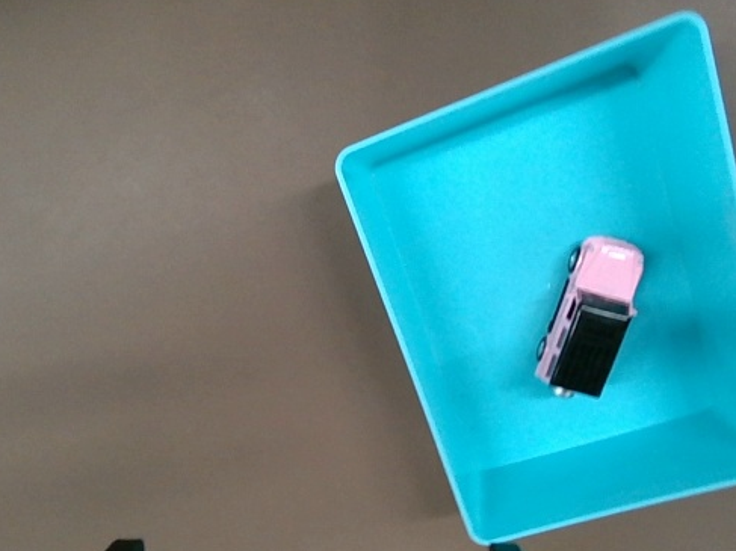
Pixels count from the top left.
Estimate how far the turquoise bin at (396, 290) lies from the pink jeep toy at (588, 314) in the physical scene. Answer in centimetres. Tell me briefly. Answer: Looks like 14.8 cm.
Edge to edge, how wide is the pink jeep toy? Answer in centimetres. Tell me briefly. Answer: Close to 5.8 cm.
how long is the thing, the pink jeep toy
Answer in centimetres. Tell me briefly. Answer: Around 13.0 cm long.
